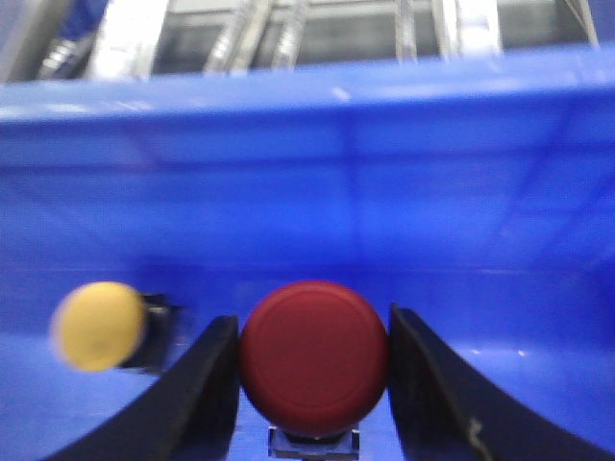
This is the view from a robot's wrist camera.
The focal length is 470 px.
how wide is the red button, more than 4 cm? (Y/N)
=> N.
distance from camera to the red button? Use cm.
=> 10.0 cm.
